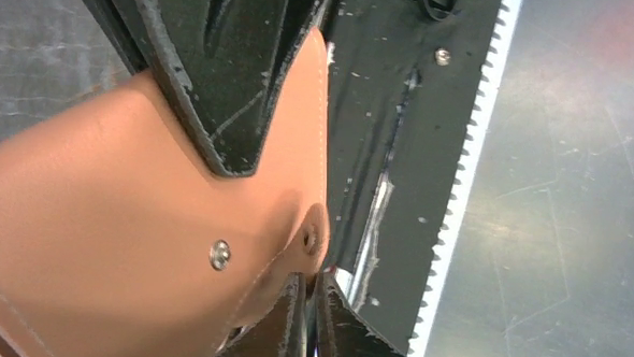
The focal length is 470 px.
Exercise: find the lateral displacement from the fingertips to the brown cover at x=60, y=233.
left 50 millimeters
